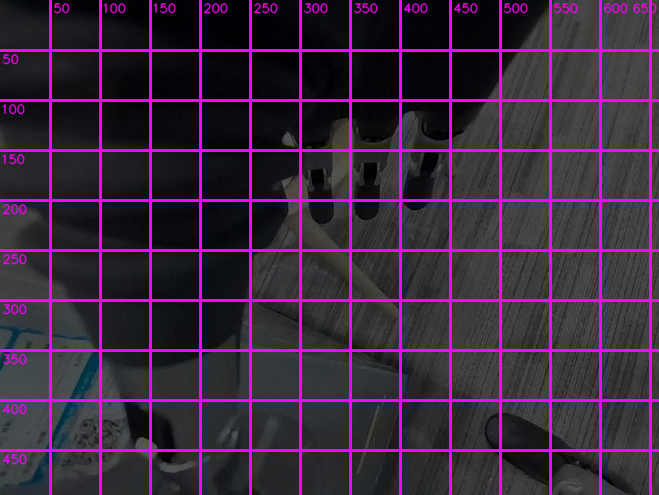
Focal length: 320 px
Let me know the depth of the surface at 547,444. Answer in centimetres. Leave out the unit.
47.5
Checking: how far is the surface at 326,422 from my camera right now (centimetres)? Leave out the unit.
34.9
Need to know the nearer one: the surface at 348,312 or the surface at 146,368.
surface at 146,368
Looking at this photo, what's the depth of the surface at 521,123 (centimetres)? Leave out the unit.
69.6
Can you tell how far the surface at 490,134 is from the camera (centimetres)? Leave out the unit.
71.7
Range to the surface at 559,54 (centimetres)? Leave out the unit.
71.5
